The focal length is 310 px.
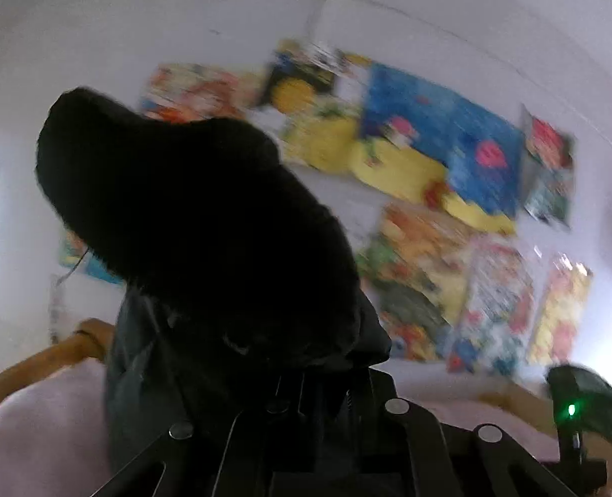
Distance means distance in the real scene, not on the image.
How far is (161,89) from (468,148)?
85.5cm

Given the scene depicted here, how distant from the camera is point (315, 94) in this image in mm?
690

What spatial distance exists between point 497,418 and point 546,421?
13.4 cm

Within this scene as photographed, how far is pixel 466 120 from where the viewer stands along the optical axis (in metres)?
0.74

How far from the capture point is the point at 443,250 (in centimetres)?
73.4

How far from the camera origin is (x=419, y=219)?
28.72 inches

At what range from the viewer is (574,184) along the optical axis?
769 mm

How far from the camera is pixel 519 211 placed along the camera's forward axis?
0.75 metres

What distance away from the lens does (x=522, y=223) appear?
756mm

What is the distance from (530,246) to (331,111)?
28.02 inches

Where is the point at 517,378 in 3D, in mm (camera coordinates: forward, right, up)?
(754, 683, -421)

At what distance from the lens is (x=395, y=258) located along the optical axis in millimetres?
724

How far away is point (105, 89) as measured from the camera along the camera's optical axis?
672mm

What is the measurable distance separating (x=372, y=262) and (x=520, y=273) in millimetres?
484

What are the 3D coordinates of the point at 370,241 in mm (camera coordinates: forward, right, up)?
(720, 155, 16)

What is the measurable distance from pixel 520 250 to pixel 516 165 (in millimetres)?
264

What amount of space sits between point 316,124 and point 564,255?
0.91m

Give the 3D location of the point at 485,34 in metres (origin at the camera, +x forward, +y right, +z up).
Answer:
(0.735, 0.597, 0.763)
